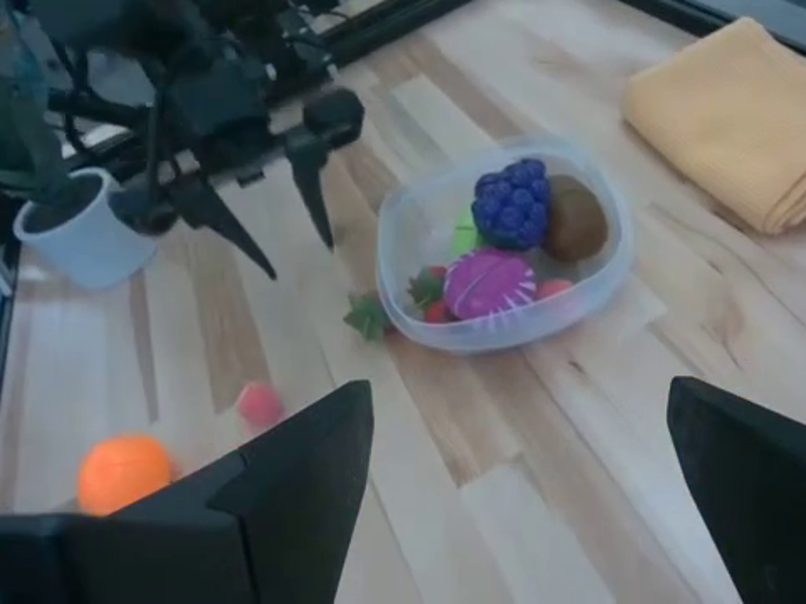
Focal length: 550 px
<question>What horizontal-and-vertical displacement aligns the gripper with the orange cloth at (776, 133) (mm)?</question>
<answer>Right by 207 millimetres and up by 35 millimetres.</answer>
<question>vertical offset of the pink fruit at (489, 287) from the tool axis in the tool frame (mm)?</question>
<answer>Down by 49 millimetres.</answer>
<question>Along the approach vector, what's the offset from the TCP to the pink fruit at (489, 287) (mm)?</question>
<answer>215 millimetres.</answer>
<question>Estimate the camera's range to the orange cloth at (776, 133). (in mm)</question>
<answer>388 millimetres.</answer>
